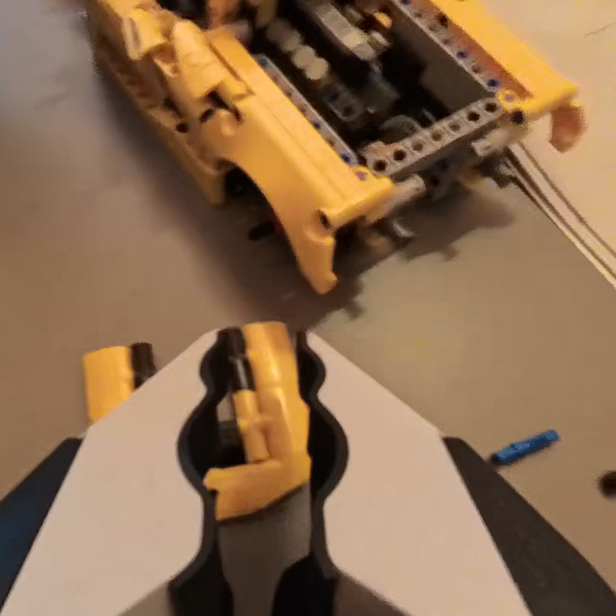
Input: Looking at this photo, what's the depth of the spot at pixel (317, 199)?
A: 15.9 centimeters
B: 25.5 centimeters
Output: A: 15.9 centimeters
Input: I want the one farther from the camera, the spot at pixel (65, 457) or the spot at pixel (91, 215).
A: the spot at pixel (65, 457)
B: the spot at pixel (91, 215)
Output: B: the spot at pixel (91, 215)
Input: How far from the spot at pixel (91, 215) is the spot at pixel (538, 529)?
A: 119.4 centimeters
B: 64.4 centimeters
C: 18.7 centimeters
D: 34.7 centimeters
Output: C: 18.7 centimeters
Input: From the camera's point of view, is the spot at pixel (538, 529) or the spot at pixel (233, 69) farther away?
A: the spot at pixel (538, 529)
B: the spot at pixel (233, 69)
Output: B: the spot at pixel (233, 69)
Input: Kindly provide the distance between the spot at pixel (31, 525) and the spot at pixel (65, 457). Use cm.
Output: 1.5 centimeters
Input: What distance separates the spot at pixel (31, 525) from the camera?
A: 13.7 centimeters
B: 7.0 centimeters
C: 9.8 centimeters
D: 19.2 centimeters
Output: B: 7.0 centimeters
